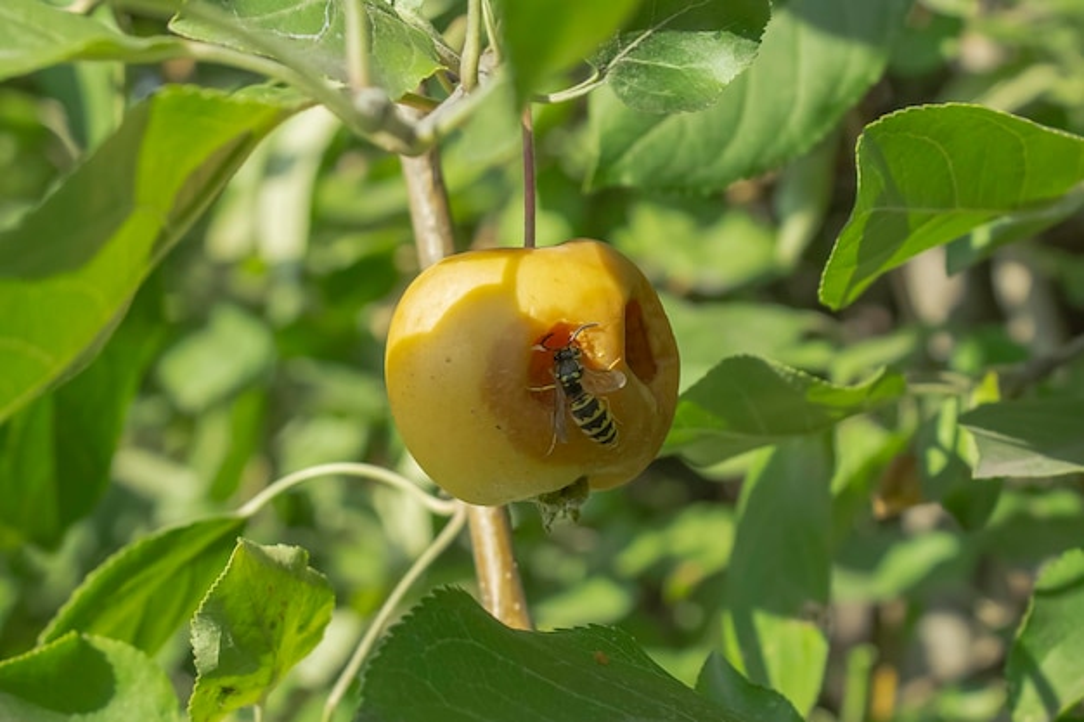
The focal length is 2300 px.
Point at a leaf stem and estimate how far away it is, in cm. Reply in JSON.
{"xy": [348, 471], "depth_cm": 32.1}
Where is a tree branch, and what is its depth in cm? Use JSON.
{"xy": [478, 516], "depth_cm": 29.7}
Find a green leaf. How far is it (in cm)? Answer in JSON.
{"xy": [781, 570], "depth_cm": 33.5}
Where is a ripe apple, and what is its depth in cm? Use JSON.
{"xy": [513, 381], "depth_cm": 24.3}
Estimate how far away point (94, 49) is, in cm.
22.8
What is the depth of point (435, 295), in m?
0.244
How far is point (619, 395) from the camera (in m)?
0.251
